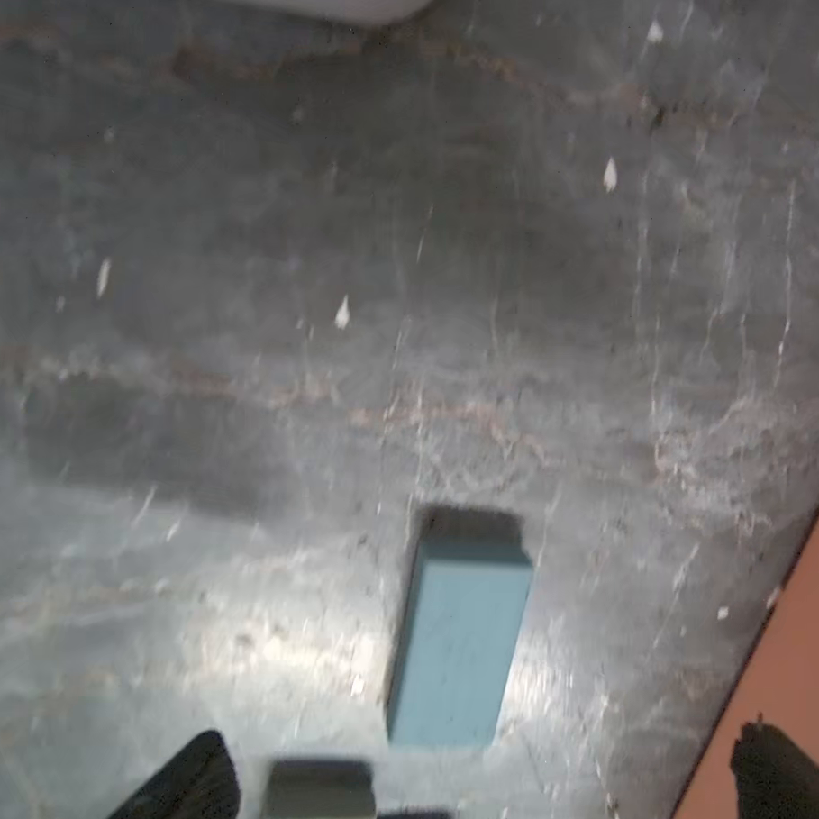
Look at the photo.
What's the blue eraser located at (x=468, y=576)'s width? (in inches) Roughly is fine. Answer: 1 inch
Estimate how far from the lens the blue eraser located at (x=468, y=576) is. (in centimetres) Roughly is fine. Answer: 12 centimetres
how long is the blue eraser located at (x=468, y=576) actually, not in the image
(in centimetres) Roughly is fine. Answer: 5 centimetres
